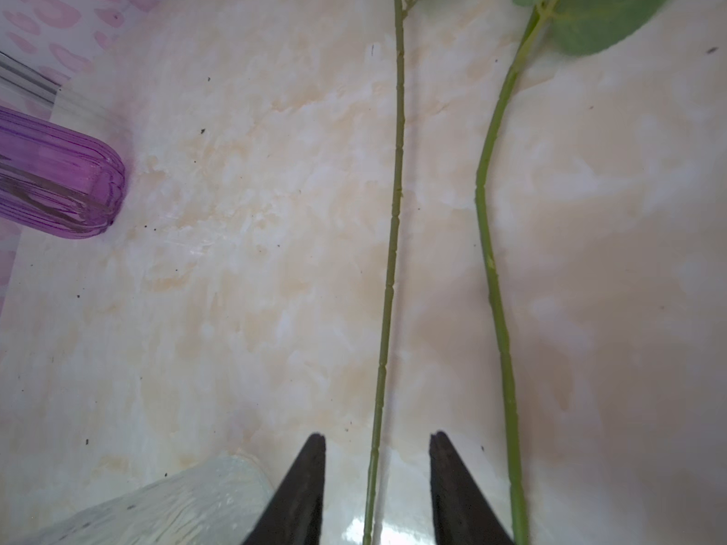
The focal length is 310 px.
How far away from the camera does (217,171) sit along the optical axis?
26.8 centimetres

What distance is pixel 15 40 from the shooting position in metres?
0.518

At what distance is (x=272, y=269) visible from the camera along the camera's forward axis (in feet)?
0.698

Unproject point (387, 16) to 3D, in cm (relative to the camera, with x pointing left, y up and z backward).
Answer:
(-1.6, 15.6, -20.2)

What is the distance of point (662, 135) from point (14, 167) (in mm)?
457

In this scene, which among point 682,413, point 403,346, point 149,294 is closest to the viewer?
point 682,413

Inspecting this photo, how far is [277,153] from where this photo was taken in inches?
9.17

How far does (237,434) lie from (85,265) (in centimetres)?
31.0

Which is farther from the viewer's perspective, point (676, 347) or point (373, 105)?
point (373, 105)

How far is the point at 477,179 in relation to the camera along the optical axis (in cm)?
14.6

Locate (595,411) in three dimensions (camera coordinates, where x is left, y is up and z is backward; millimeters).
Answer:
(-87, -49, -112)

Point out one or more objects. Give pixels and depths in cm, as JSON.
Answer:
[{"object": "thin stem", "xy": [394, 226], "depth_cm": 16.9}, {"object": "thicker stem", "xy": [490, 255], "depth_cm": 13.9}]

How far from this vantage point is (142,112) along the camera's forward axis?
14.43 inches

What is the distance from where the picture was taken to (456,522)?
6.3 centimetres

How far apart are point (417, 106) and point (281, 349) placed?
0.159 m

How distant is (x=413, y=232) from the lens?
16.4cm

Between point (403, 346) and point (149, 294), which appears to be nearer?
point (403, 346)

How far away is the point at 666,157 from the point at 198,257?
291 millimetres
